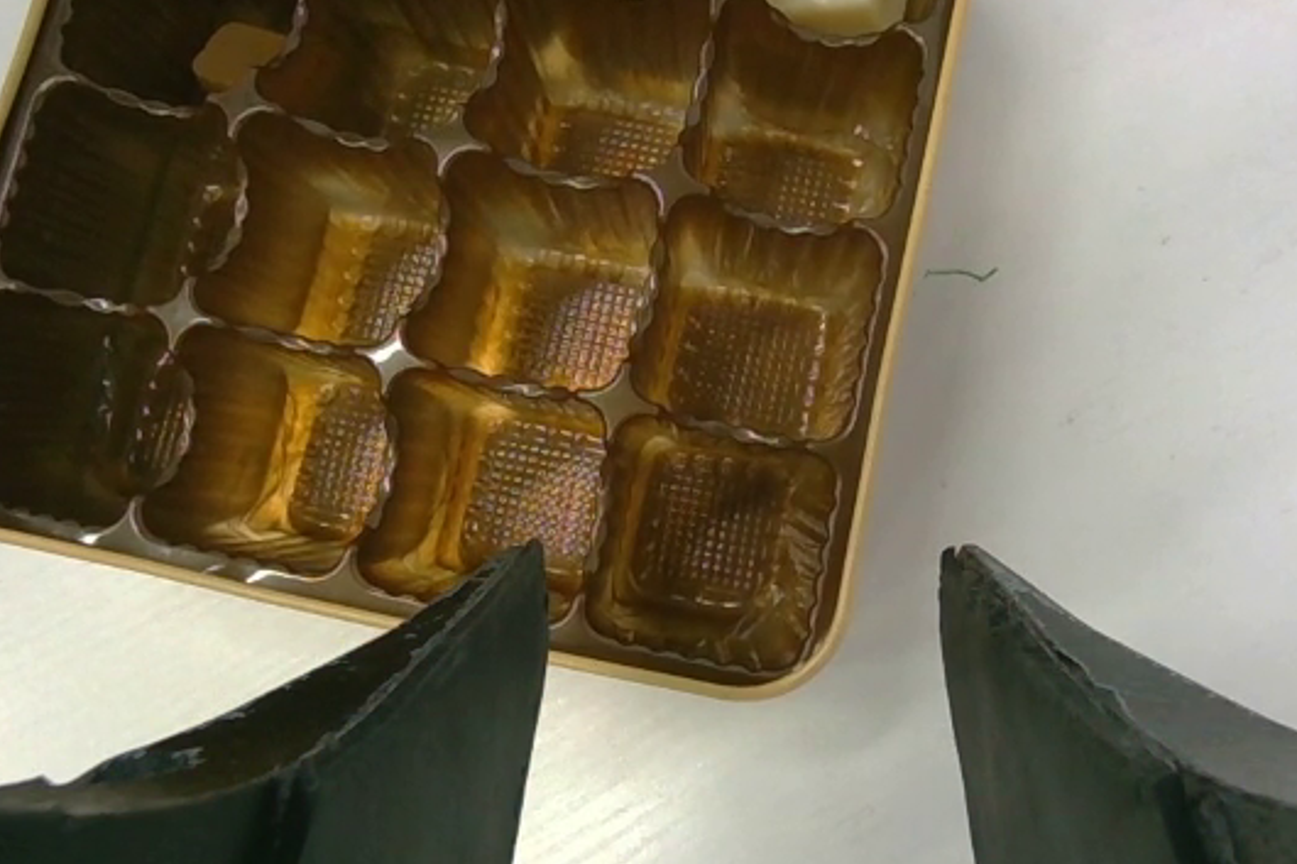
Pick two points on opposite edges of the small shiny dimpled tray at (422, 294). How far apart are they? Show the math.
Physical span: about 17.8 cm
Opposite edges: (0, 105), (907, 287)
Span in pixels = sqrt((907 - 0)^2 + (287 - 105)^2) = 925 px
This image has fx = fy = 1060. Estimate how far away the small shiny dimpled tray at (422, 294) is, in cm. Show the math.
Depth = focal length * physical span / span in pixels = 1060 * 17.8 / 925 = 20.4 cm
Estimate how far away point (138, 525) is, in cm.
19.3
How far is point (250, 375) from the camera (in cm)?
21.8
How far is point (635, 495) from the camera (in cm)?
23.4
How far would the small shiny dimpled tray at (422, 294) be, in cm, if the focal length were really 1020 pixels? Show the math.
Depth = focal length * physical span / span in pixels = 1020 * 17.8 / 925 = 19.6 cm
